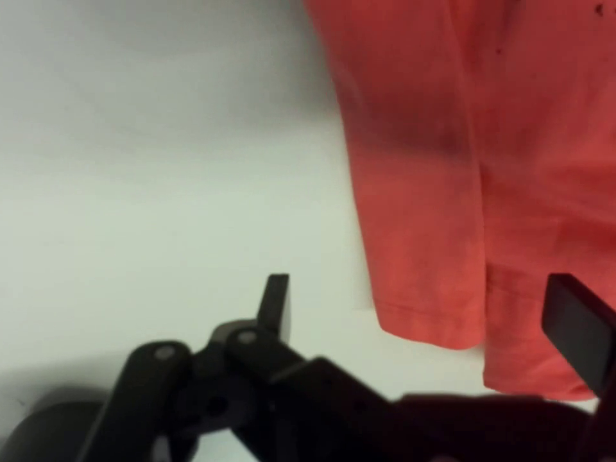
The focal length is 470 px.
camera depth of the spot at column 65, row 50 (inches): 7.6
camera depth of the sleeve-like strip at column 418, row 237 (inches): 8.2
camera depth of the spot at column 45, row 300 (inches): 10.2
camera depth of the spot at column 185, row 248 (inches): 9.4
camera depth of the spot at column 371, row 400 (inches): 3.4
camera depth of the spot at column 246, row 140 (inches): 8.3
